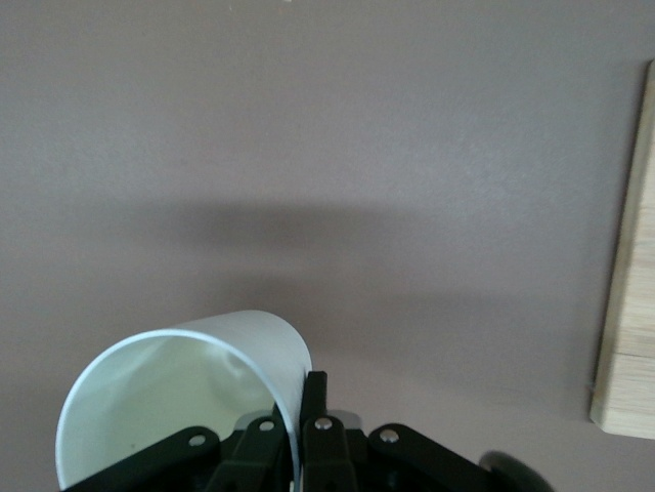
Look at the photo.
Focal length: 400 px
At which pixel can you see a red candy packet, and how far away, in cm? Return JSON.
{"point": null, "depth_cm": null}
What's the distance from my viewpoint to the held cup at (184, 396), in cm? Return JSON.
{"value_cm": 17.9}
